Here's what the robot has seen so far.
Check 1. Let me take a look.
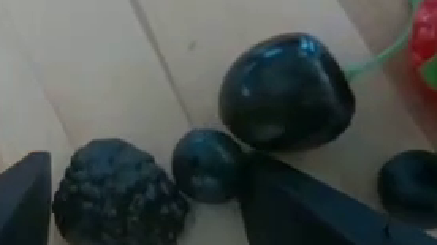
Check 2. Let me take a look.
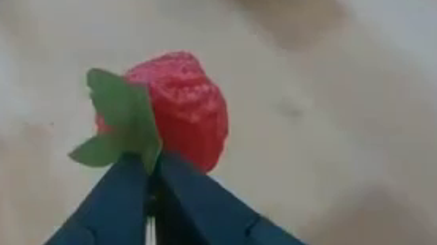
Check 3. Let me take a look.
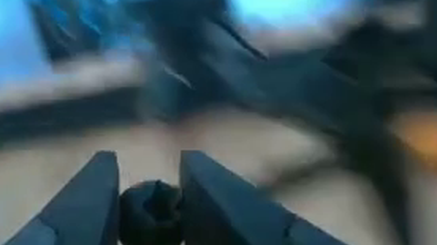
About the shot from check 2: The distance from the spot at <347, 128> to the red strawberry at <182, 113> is 143 millimetres.
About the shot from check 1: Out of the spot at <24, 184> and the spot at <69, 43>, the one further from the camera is the spot at <69, 43>.
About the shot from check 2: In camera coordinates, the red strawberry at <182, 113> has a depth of 119 millimetres.
